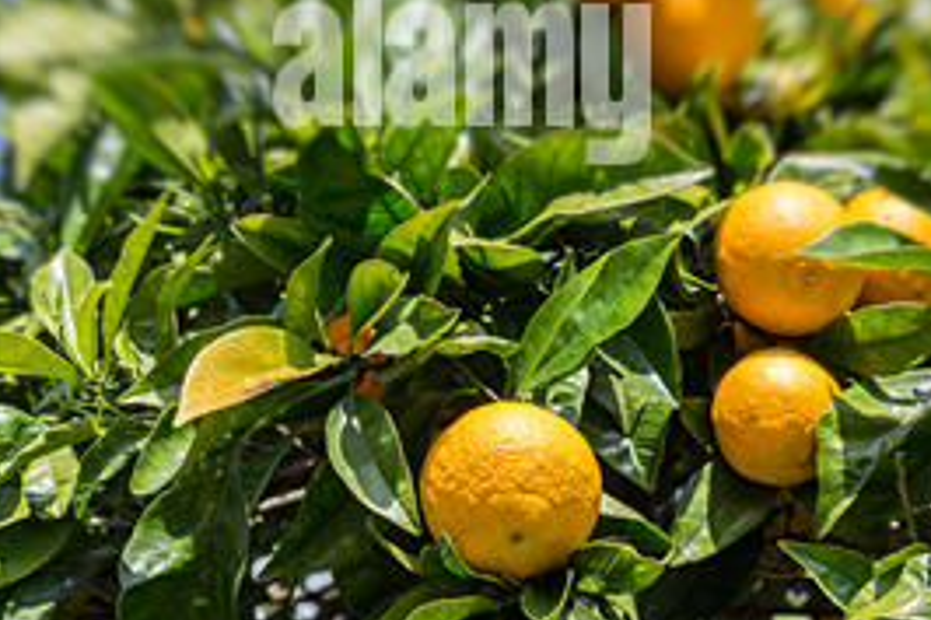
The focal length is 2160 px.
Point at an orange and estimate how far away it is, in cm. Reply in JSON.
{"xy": [512, 488], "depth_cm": 86.0}
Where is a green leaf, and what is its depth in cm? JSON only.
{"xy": [183, 572], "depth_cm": 91.2}
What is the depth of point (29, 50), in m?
0.71
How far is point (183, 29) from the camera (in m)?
0.69
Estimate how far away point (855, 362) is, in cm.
97.3
